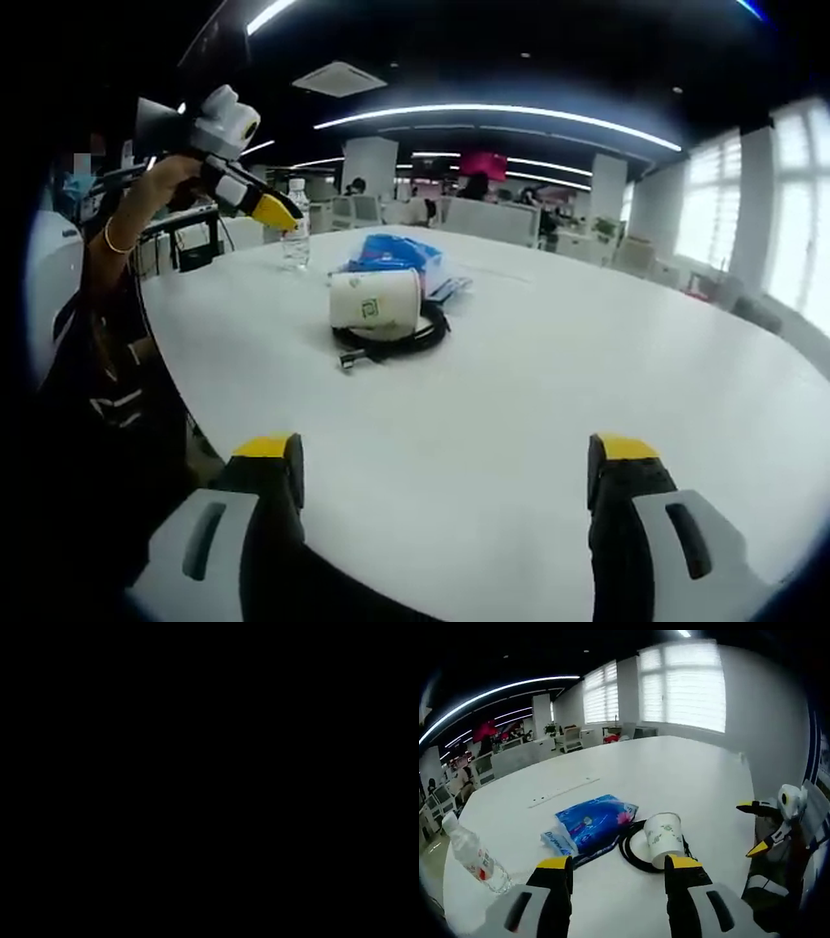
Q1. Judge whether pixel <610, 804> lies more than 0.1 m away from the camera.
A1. Yes.

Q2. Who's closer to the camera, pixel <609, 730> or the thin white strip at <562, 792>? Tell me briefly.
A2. It looks like the thin white strip at <562, 792> is nearer.

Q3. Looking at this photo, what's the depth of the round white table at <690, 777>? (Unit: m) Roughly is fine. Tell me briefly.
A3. Looks like 0.56 m.

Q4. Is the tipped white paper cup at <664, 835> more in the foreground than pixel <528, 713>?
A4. Yes.

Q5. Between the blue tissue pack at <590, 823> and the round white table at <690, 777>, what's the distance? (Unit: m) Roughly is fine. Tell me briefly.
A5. About 0.48 m, straight-line.

